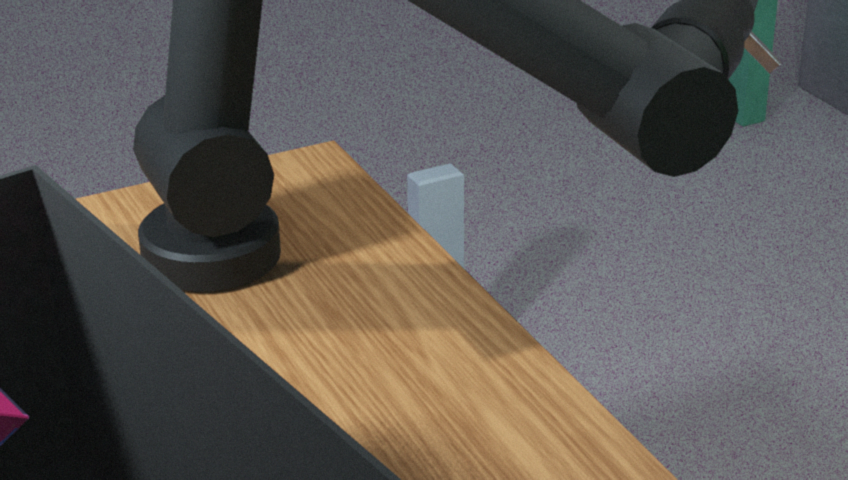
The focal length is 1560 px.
Checking pixel (665, 331) against pixel (330, 203), the farther from the camera turns out to be pixel (665, 331).
The estimated depth of pixel (164, 260) from the camera is 123 cm.
Between pixel (664, 94) and pixel (621, 304), the one that lies farther from the camera is pixel (621, 304).
Comparing how far pixel (684, 206) and pixel (447, 269) are from the camera, the nearer is pixel (447, 269).
